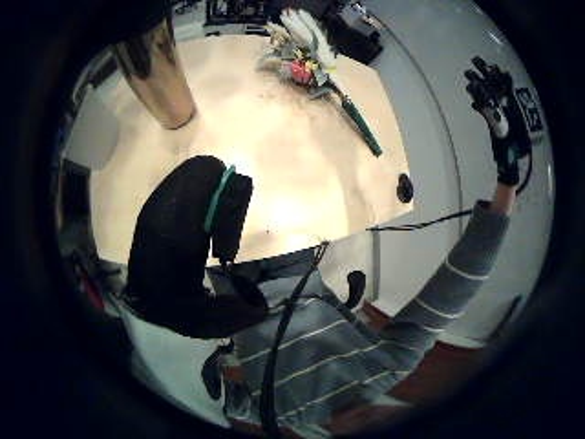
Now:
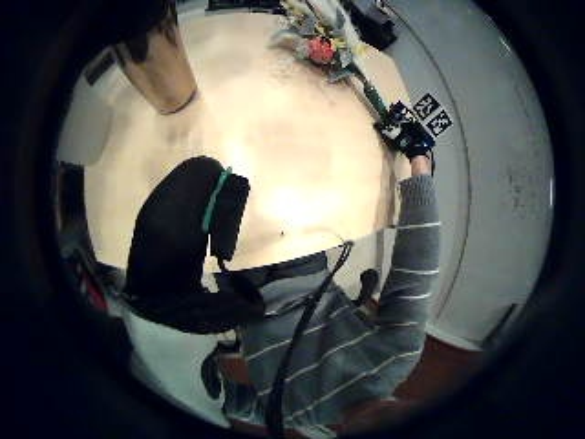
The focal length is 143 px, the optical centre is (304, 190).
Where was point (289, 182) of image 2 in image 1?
[274, 187]
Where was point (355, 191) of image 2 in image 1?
[335, 194]
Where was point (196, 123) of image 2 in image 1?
[196, 138]
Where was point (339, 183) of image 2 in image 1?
[319, 188]
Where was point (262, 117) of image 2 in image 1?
[251, 133]
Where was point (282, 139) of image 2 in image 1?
[268, 151]
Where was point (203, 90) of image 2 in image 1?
[201, 109]
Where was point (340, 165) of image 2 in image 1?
[320, 172]
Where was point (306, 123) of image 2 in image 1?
[288, 137]
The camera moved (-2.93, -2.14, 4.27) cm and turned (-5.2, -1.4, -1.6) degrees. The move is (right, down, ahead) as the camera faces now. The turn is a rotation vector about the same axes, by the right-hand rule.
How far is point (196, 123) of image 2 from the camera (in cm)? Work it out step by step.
In image 1: (196, 138)
Lens distortion: too large to triangulate
Depth by eye ≈ 19.5 cm
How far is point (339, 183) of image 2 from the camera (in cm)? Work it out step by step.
In image 1: (319, 188)
Lens distortion: small
Corrected for the turn = (319, 188) rotated by (5.2, 1.4, 1.6) degrees = (323, 175)
Disparity in x = 323 − 339 = -16 px
Pixels from centre = 323 − 304 = 19 px
Depth = (focal length × move right − pixels from centre × move ahead) / disparity = (143 × (-2.93) − 19 × 4.27) / (-16) = (-418.99 − 81.13) / (-16) = -500.12 / (-16) = 31.3 cm
